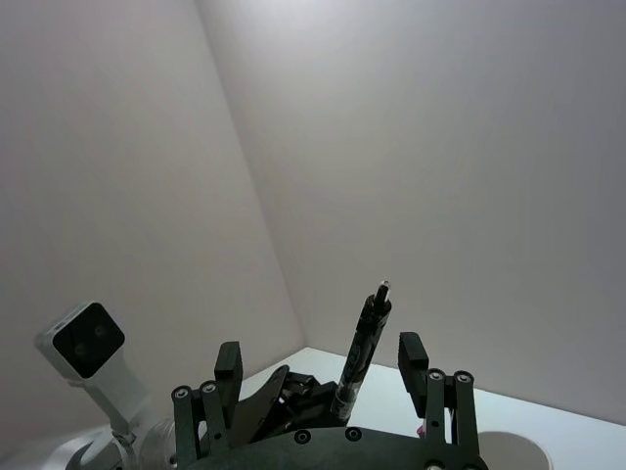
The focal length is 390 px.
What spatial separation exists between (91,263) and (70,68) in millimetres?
371

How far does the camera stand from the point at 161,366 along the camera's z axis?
807mm

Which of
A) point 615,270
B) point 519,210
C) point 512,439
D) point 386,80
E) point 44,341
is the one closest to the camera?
point 44,341

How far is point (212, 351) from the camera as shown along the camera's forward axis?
34.09 inches

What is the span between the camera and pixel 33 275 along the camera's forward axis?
0.68m

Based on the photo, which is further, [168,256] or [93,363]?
[168,256]

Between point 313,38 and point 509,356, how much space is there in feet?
1.98

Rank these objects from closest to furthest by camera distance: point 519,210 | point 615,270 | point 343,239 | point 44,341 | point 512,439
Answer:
point 44,341 → point 512,439 → point 615,270 → point 519,210 → point 343,239

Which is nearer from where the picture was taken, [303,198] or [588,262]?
[588,262]

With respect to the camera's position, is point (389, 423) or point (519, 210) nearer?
point (519, 210)

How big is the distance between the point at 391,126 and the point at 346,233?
0.24 m

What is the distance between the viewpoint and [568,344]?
49.2cm

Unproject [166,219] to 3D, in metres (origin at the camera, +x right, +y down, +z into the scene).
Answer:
(-0.305, -0.033, 0.812)

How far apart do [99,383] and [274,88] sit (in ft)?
2.15

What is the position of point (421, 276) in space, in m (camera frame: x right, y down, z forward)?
(0.189, 0.071, 0.662)

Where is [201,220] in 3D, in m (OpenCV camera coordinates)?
(-0.241, -0.032, 0.853)

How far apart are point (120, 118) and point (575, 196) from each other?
0.78 m

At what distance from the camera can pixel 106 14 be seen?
749mm

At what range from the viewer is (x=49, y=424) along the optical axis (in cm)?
69.1

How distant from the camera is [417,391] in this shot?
0.463 feet

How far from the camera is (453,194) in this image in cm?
56.0

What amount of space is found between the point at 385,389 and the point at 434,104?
49.6 centimetres

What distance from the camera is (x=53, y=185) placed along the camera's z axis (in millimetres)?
695
